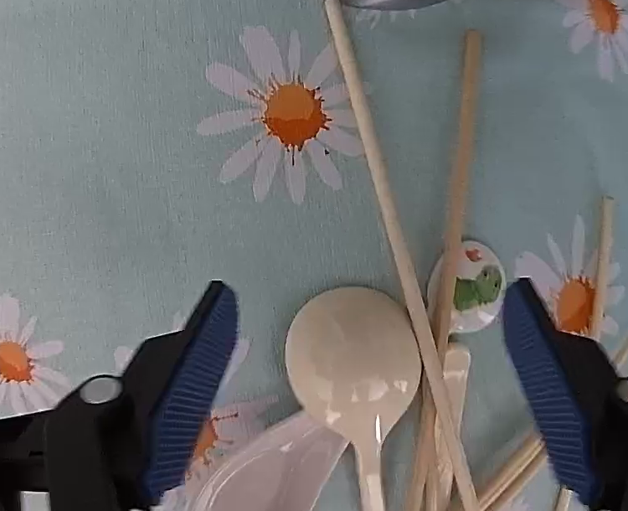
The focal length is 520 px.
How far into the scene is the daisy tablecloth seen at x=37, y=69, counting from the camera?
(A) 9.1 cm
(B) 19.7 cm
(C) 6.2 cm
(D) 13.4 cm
(D)
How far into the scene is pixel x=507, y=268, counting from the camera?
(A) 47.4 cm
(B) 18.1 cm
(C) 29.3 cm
(B)
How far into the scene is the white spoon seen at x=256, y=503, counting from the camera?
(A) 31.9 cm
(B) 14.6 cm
(B)
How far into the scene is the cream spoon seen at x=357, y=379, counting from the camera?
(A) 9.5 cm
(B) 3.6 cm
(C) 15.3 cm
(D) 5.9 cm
(C)
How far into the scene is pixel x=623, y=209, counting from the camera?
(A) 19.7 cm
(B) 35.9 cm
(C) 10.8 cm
(A)
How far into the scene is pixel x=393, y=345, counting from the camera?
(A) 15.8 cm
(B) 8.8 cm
(A)
